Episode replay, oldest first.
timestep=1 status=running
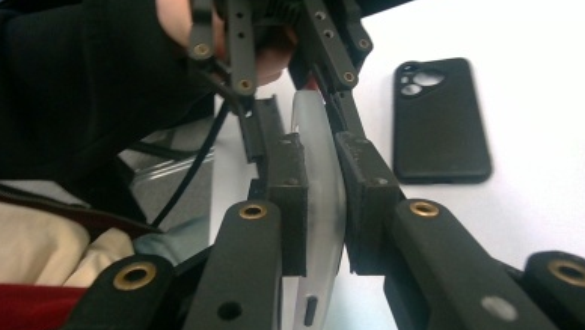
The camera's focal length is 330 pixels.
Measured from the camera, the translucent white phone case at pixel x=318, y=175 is 9 cm away.
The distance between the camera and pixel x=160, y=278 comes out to 6 cm.
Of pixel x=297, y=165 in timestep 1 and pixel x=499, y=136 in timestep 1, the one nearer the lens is pixel x=297, y=165 in timestep 1.
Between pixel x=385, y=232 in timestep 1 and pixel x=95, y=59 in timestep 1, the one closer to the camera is pixel x=385, y=232 in timestep 1.
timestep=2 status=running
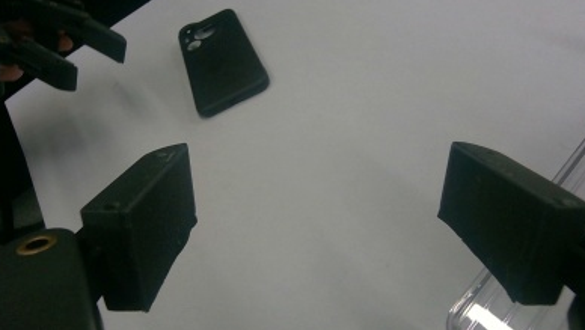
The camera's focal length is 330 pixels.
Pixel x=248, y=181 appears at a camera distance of 26 cm.
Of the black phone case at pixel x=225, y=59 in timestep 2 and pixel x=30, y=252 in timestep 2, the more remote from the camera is the black phone case at pixel x=225, y=59 in timestep 2.
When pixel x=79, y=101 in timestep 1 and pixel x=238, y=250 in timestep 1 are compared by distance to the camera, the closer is pixel x=238, y=250 in timestep 1.
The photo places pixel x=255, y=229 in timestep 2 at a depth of 24 cm.
